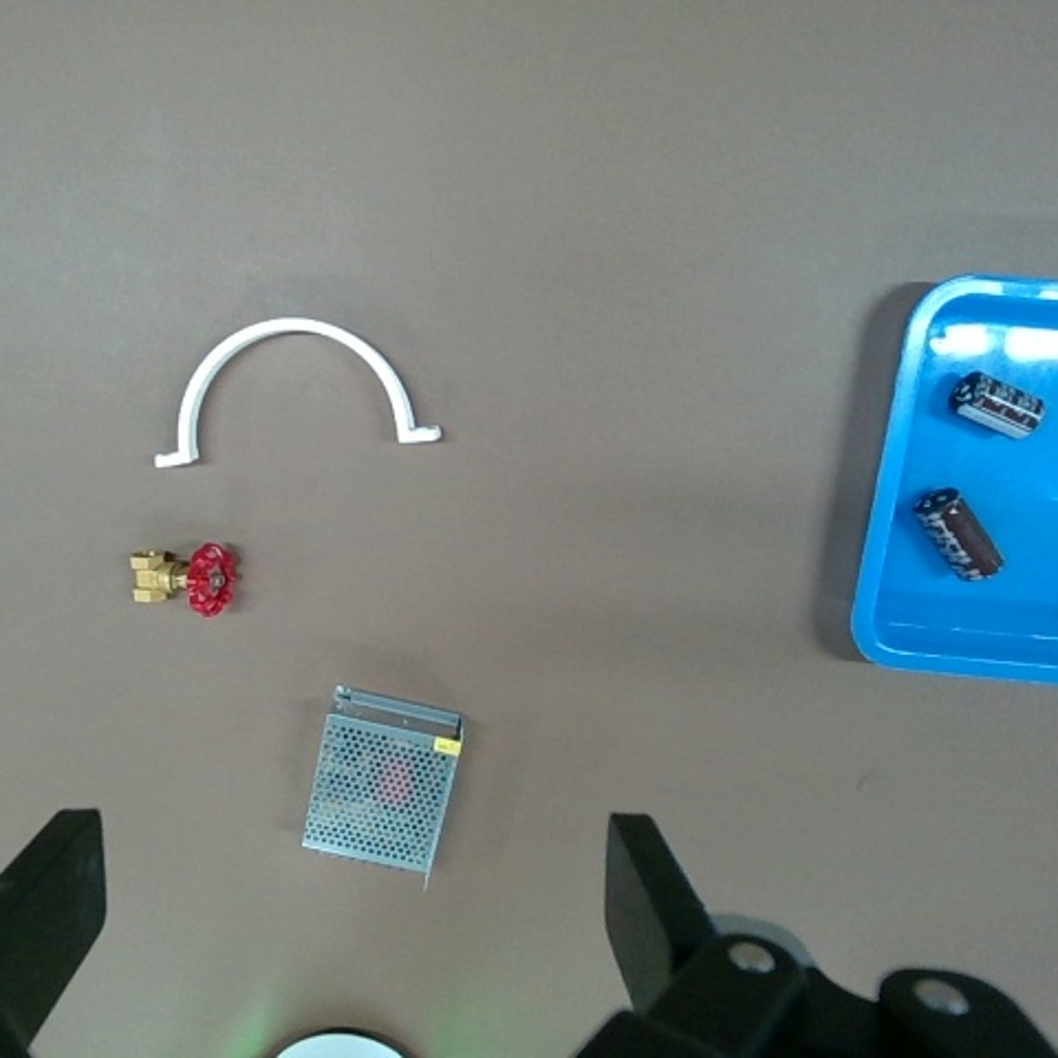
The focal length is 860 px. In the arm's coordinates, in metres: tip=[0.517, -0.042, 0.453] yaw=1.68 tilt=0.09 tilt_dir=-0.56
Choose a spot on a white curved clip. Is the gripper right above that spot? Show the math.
White curved clip: at (413, 435)
Spot straight below the gripper: (429, 523)
Offset right in the picture ≈ -0.010 m
Offset up in the picture ≈ 0.064 m
Picture right, in the arm's axes = (cos(yaw), sin(yaw)) = (cos(1.68), sin(1.68)) = (-0.109, 0.994)
Picture up, in the arm's axes = (-sin(yaw), cos(yaw)) = (-0.994, -0.109)
Move = offset right × picture right + offset up × picture up = -0.010 × (-0.109, 0.994) + 0.064 × (-0.994, -0.109) = (-0.063, -0.017) m
New position = tip + move = (0.517, -0.042) + (-0.063, -0.017) = (0.454, -0.059) m
Length of the move = √((-0.063)² + (-0.017)²) = 0.065 m
Lined up (within 0.02 m)? 0.065 ≥ 0.02, so no
